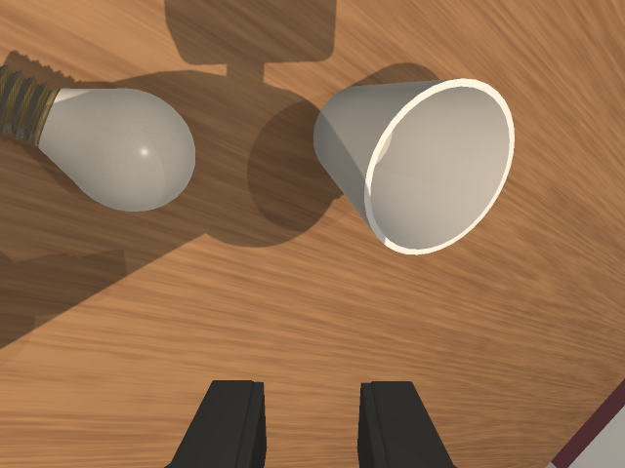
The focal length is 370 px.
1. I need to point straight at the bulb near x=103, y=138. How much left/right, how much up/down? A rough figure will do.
Left by 80 mm; up by 52 mm.
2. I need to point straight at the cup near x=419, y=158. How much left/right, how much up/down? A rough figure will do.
Right by 65 mm; up by 34 mm.
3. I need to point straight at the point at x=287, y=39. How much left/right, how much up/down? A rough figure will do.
Left by 14 mm; up by 97 mm.
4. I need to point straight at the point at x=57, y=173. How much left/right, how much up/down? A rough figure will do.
Left by 126 mm; up by 33 mm.
